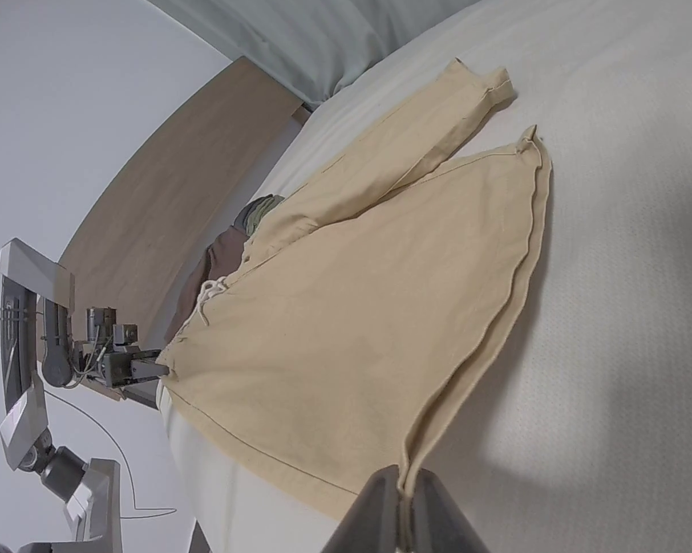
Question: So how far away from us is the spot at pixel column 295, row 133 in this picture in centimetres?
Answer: 140.4 cm

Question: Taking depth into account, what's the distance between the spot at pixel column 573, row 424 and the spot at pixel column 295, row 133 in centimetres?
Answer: 156.1 cm

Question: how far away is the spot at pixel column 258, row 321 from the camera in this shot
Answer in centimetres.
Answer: 30.3 cm

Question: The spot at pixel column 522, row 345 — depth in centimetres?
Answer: 11.0 cm

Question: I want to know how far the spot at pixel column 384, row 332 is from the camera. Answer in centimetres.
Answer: 16.8 cm

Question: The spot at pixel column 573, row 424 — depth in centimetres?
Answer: 7.7 cm

